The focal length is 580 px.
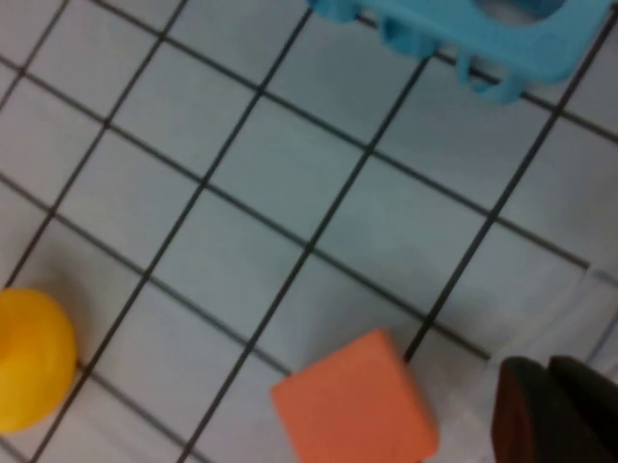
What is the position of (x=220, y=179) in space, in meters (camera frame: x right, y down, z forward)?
(-0.032, -0.023, 0.230)

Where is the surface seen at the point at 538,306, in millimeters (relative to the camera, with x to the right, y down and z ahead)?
(82, 24, 203)

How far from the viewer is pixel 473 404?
201 mm

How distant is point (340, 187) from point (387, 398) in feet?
0.28

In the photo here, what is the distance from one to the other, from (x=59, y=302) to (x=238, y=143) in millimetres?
95

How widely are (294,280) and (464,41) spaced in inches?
3.93

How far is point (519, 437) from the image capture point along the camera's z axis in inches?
3.74

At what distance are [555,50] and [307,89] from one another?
94 mm

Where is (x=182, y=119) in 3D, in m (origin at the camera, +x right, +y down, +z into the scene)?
(-0.048, -0.048, 0.237)

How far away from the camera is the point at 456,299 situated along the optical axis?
0.21 meters

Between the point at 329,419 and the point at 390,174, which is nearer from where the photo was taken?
the point at 329,419

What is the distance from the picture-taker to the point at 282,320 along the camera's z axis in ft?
0.71

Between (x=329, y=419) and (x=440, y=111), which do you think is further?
(x=440, y=111)

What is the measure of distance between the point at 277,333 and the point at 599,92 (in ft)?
0.48

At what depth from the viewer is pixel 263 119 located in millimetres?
231

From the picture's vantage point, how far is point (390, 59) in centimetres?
22.6

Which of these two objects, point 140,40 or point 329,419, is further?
point 140,40

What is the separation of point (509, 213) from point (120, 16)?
0.587 feet

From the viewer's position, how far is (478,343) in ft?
0.67

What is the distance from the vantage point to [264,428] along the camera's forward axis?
21.0cm

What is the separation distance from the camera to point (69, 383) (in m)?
0.22
